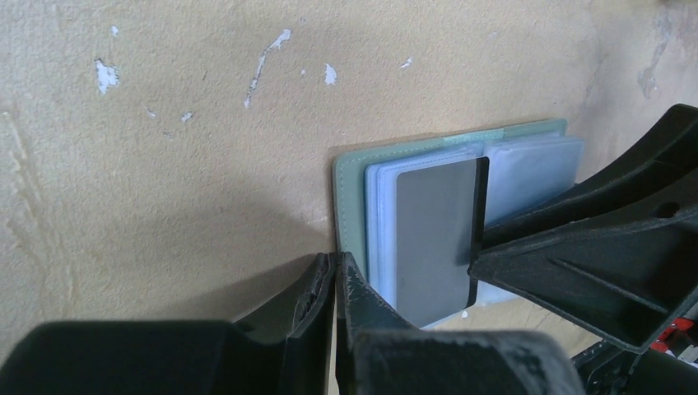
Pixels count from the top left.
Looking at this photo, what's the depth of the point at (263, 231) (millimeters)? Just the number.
135
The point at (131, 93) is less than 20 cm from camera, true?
Yes.
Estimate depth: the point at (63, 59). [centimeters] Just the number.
9.3
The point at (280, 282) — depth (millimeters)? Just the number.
144
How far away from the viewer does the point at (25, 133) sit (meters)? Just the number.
0.093
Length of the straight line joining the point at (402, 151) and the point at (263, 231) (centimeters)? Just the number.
6.9
